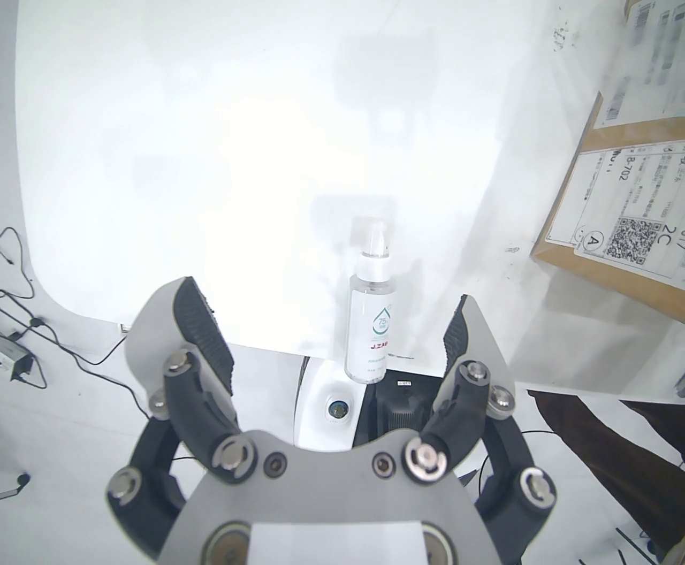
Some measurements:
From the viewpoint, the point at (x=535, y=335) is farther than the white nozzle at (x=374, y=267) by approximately 2.6 inches.
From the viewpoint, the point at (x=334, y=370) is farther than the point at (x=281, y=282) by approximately 15.1 inches.
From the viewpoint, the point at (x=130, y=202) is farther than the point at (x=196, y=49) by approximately 1.4 inches.
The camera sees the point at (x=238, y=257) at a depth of 8.7 inches.
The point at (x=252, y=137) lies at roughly 7.4 inches from the camera.
